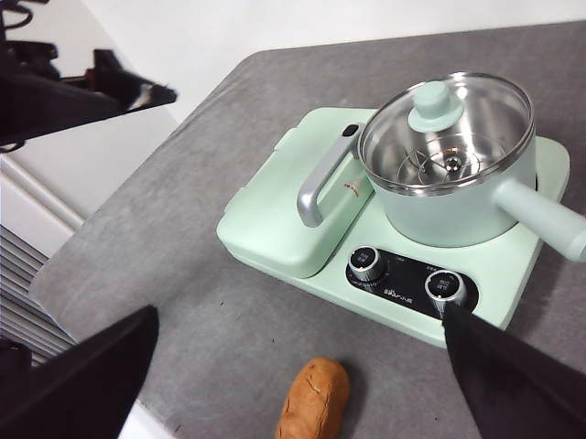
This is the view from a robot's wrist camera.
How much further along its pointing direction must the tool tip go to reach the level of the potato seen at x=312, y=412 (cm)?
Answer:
17.8
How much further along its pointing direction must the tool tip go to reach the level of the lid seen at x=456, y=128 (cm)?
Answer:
28.1
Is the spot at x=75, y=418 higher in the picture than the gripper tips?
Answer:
no
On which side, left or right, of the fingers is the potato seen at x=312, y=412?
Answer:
right
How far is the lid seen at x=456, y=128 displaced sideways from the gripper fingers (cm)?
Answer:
14.3 to the right
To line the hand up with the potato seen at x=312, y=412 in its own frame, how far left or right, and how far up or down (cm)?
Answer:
1.0 to the right, 22.3 down
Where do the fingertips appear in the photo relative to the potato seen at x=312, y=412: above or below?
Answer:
above
